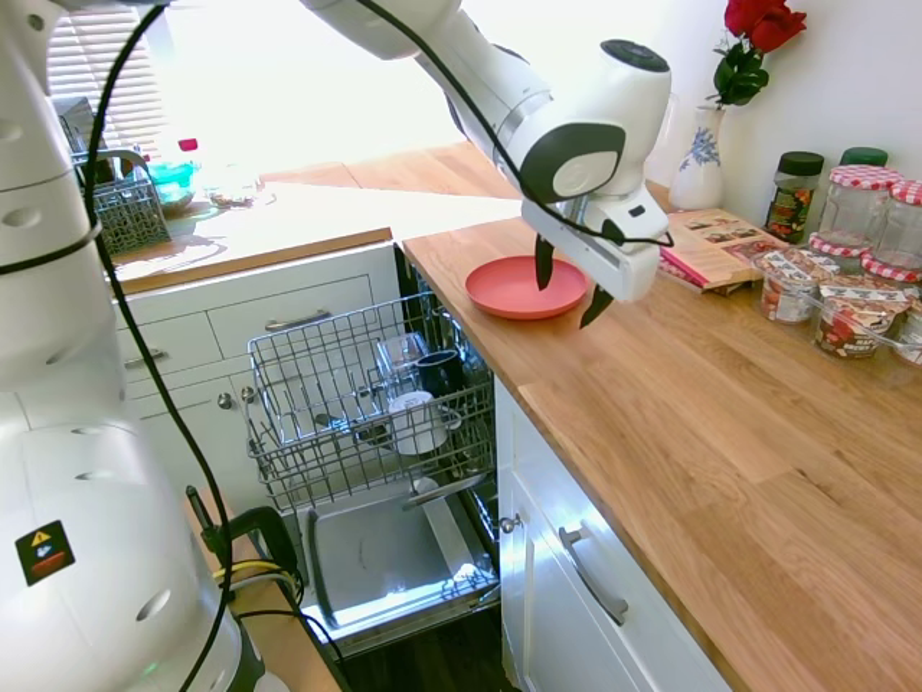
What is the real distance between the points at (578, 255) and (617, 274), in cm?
6.1
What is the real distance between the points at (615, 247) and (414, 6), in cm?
34.7
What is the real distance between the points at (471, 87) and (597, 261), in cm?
24.1
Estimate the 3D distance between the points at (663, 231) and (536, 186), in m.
0.171
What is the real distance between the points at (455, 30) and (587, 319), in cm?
38.0
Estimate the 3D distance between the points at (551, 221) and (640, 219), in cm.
13.1
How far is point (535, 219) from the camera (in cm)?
71.5
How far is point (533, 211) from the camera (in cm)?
70.9
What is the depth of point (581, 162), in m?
0.502
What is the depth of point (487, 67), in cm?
53.3
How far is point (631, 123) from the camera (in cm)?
51.7
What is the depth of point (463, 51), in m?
0.507
